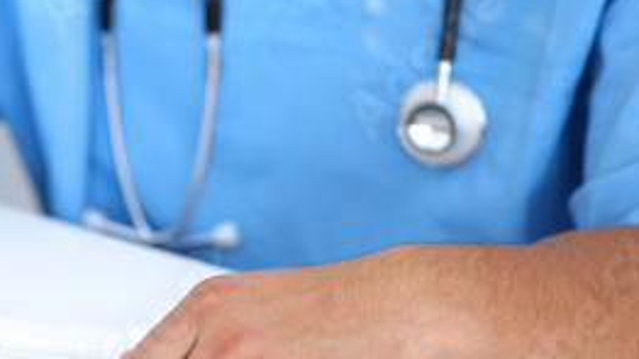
**Question:** What is the distance between the camera and the stethoscope chest piece near (440, 123), in centimeters? No need to be exact.
**Answer:** 99 cm

**Question:** Could you estimate how far the spot at (503, 86) is from the camera, in centimeters? No need to be exact.
**Answer:** 97 cm

**Question:** Camera-to-spot at (110, 79) range, in centimeters? No need to be exact.
**Answer:** 110 cm

**Question:** What's the range from the camera to the spot at (103, 45), in centimeters? No need to be exact.
**Answer:** 109 cm

**Question:** Depth to the spot at (120, 67), please. Measure in centimeters. No need to be exact.
**Answer:** 110 cm

